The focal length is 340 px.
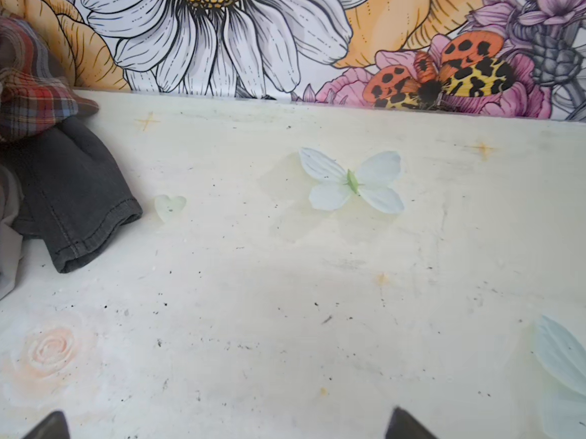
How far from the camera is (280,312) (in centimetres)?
27.3

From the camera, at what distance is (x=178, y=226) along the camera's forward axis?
1.019 feet

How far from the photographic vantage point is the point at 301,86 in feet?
1.47

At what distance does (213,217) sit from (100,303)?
12.4 centimetres

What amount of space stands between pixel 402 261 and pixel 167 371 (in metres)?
0.21

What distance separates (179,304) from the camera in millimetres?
266

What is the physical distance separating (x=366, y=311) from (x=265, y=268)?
8.6 centimetres

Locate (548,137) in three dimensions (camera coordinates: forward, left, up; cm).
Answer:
(41.7, -26.0, 7.9)

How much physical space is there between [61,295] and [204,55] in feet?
1.03

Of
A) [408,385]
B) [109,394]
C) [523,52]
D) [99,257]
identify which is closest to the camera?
[109,394]

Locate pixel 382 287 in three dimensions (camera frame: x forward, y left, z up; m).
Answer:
(0.295, -0.070, -0.053)

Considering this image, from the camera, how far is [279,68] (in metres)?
0.43

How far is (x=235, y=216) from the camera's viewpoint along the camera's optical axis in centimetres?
32.3

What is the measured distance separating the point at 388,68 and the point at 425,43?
40 mm

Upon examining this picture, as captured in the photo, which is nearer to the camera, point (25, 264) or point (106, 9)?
point (25, 264)

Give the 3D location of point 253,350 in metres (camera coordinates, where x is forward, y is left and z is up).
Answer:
(0.253, 0.031, -0.094)

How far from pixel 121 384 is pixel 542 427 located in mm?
285

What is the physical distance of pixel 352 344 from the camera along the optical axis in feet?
0.87

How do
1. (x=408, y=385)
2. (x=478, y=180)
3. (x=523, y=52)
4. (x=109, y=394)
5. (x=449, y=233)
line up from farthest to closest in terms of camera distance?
(x=523, y=52) → (x=478, y=180) → (x=449, y=233) → (x=408, y=385) → (x=109, y=394)

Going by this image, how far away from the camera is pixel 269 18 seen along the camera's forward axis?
0.39 metres

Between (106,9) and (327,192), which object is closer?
(327,192)

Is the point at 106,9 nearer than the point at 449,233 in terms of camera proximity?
No

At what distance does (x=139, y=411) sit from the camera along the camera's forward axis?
0.714 feet
